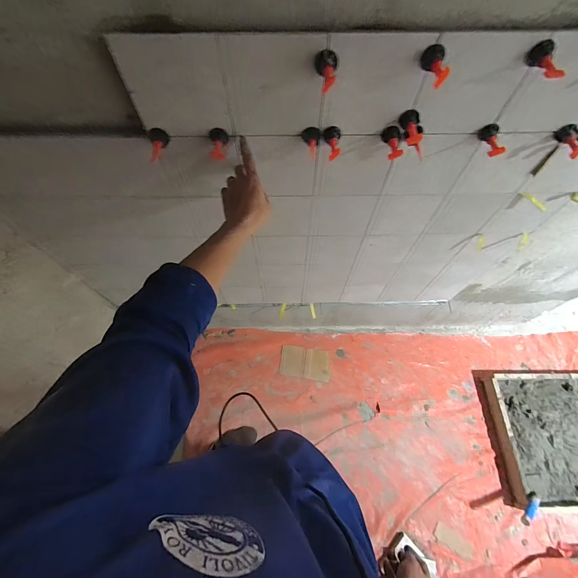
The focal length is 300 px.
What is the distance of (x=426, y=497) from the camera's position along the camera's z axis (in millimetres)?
1269

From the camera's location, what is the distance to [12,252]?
29.83 inches

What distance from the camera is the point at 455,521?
1232mm

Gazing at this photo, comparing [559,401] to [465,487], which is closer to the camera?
[465,487]

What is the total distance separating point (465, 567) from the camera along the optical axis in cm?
117.0

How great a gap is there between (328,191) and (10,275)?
2.645 ft

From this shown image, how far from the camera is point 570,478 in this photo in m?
1.272

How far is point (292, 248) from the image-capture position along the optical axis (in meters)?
0.858

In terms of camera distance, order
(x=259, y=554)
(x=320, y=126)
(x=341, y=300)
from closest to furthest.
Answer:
(x=259, y=554) → (x=320, y=126) → (x=341, y=300)

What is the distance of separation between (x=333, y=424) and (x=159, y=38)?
1420 mm

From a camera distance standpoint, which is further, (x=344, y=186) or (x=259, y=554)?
(x=344, y=186)

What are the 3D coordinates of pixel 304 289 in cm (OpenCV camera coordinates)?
(5.7, 0.1, 110.0)

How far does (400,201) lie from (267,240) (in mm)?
349

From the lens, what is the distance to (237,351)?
4.958 feet

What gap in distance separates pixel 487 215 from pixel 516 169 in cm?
14.7

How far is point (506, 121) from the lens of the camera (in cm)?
51.7

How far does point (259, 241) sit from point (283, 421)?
91.4cm

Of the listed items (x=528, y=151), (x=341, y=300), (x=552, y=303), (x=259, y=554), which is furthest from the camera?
(x=552, y=303)

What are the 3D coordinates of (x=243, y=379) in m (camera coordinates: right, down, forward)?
(-0.223, 0.441, 1.458)

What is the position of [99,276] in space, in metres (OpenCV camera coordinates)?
(-0.643, -0.044, 1.017)

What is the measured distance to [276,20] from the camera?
40.7 centimetres

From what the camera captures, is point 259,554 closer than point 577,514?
Yes

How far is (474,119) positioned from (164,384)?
2.047ft
